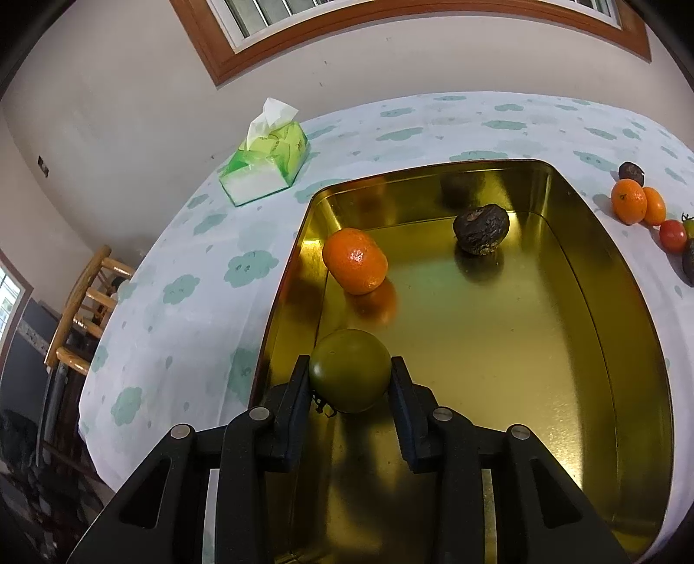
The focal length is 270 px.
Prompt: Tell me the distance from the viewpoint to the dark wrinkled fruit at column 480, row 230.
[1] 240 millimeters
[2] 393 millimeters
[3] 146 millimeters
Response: [3]

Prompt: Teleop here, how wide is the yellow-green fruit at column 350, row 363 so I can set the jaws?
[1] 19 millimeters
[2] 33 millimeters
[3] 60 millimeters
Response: [2]

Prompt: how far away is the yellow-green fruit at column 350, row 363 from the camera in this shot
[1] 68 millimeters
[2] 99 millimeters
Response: [2]

